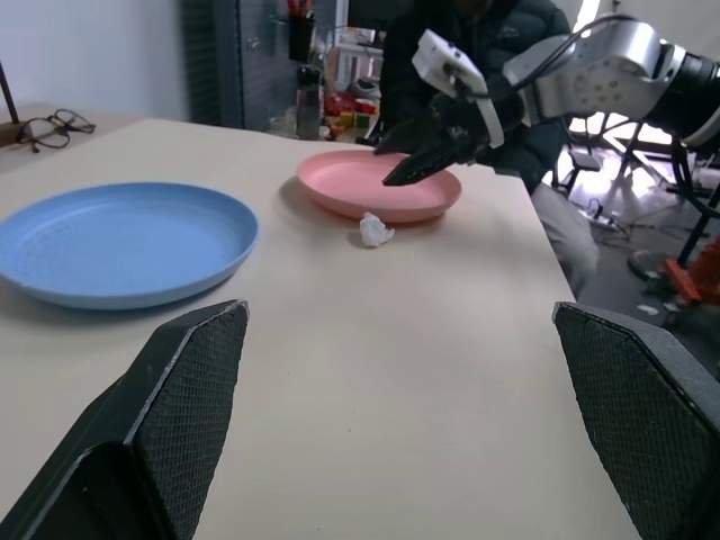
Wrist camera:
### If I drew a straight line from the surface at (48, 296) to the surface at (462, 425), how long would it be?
25.8 centimeters.

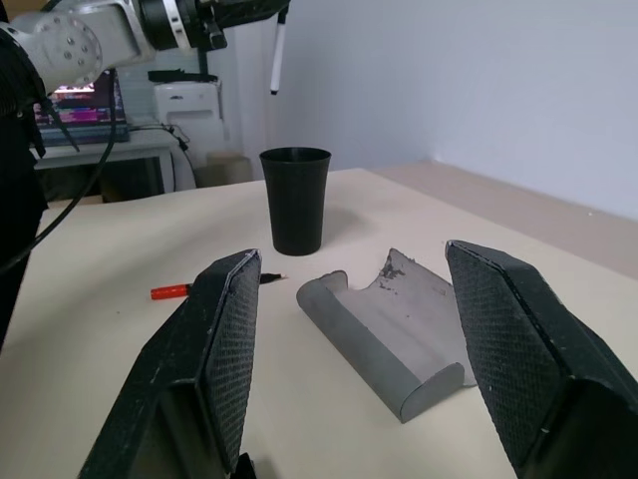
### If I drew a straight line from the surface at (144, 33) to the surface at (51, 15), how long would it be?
7.0 centimeters.

